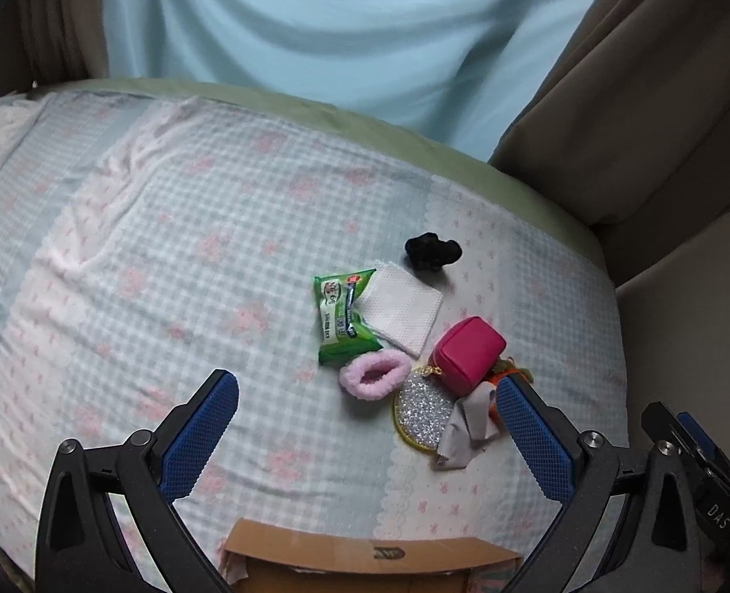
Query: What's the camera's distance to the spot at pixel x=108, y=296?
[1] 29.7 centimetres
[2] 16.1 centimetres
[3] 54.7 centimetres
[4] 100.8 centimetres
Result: 1
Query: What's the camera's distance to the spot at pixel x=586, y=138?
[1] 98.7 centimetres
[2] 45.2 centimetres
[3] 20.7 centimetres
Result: 2
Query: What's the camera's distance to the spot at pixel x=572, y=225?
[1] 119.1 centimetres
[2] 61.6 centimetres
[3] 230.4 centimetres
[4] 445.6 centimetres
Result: 2
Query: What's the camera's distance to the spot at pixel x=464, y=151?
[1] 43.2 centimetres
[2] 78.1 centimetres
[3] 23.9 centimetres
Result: 2
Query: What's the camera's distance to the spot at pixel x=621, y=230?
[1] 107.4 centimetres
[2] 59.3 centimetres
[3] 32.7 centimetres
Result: 2
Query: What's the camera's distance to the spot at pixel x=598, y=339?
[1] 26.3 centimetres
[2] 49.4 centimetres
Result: 2
